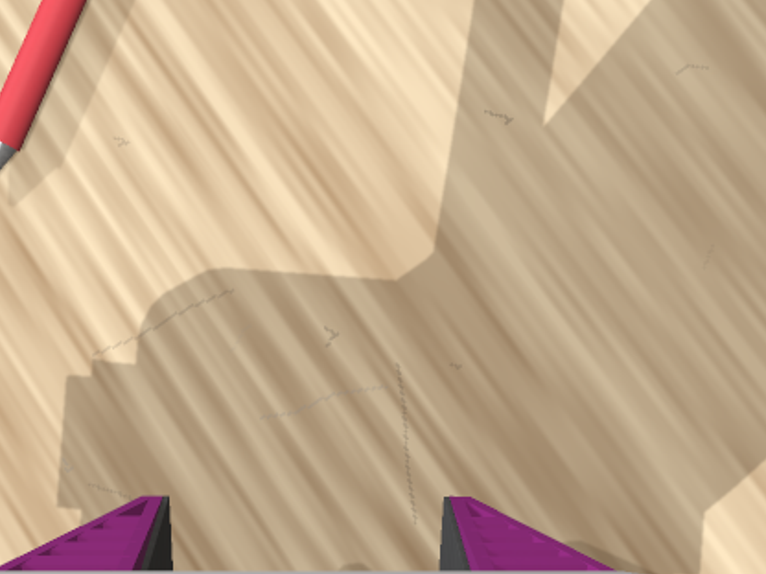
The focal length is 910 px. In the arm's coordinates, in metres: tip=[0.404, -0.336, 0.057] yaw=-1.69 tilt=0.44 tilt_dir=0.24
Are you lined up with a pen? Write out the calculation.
Pen: pixel (50, 32)
Going straight down, the gripper lands at: (320, 525)
Gap right in the picture ~ -0.053 m
Gap up in the picture ~ 0.094 m
Picture right, in the arm's axes = (cos(yaw), sin(yaw)) = (cos(-1.69), sin(-1.69)) = (-0.119, -0.993)
Picture up, in the arm's axes = (-sin(yaw), cos(yaw)) = (0.993, -0.119)
Move = gap right * picture right + gap up * picture up = -0.053 * (-0.119, -0.993) + 0.094 * (0.993, -0.119) = (0.100, 0.041) m
New position = tip + move = (0.404, -0.336) + (0.100, 0.041) = (0.504, -0.295) m
Distance to move = sqrt(0.100**2 + 0.041**2) = 0.108 m
Lined up (within 0.02 m)? 0.108 >= 0.02, so no
